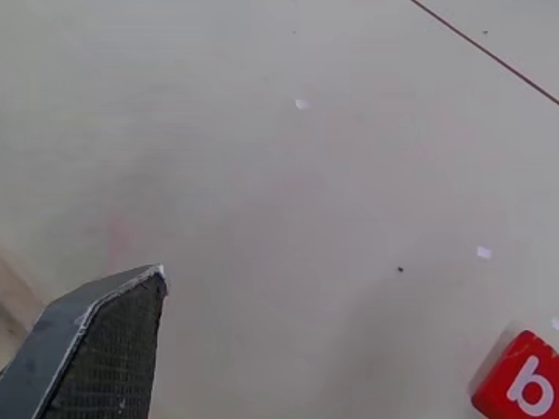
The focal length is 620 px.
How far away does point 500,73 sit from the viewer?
271 millimetres

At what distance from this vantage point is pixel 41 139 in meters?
0.21

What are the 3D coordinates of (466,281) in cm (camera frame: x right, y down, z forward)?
(6.2, 2.4, 20.2)

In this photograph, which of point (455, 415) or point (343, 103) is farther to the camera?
point (343, 103)

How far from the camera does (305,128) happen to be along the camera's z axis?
23.2 centimetres

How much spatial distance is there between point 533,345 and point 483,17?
0.17 metres

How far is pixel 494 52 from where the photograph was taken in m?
0.28

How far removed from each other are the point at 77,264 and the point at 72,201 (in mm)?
23

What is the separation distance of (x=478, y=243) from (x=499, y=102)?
0.257ft

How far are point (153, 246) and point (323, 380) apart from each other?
66 mm

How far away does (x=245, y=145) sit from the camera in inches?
8.73

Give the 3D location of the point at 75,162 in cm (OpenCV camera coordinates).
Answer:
(-6.7, -1.5, 20.4)

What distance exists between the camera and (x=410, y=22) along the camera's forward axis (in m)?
0.28

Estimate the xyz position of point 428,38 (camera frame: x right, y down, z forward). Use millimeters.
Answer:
(67, -76, 277)

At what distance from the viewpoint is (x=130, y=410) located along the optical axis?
0.08 meters

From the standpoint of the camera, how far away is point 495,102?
260mm

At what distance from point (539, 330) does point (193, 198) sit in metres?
0.12

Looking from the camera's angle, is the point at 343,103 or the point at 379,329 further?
the point at 343,103

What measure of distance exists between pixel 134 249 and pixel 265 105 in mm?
80

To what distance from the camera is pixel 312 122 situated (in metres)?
0.23

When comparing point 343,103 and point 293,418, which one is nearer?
point 293,418
